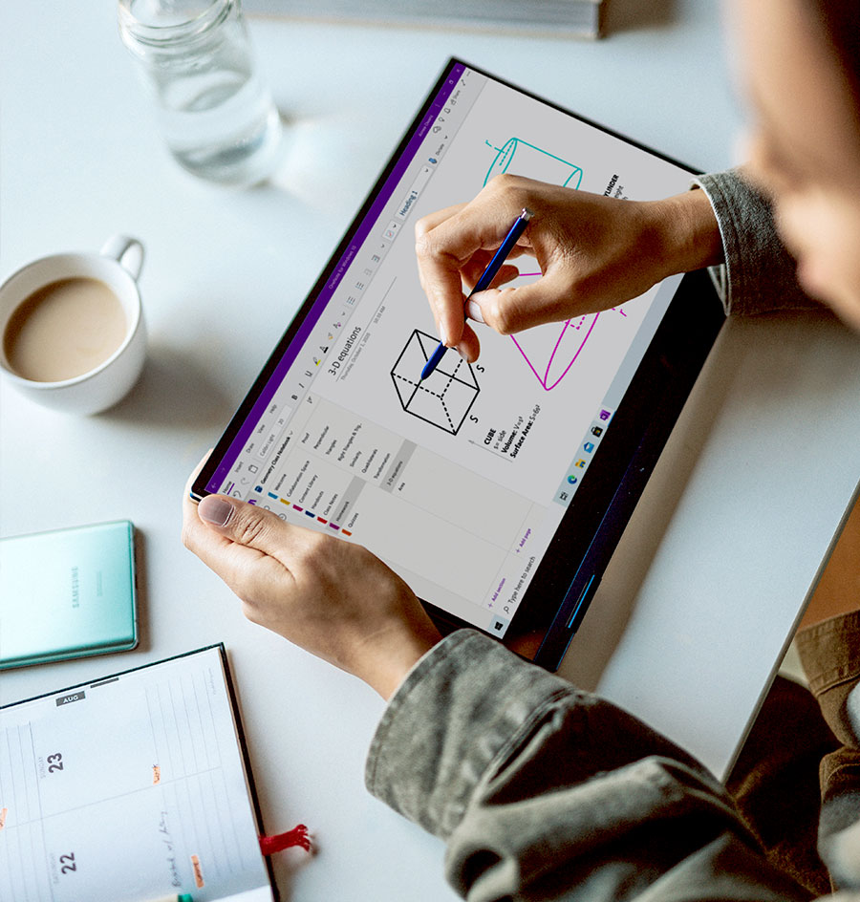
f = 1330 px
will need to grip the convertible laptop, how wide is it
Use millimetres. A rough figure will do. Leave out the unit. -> 280
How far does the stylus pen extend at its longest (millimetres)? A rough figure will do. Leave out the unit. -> 104
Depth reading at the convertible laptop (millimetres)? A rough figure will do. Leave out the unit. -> 701
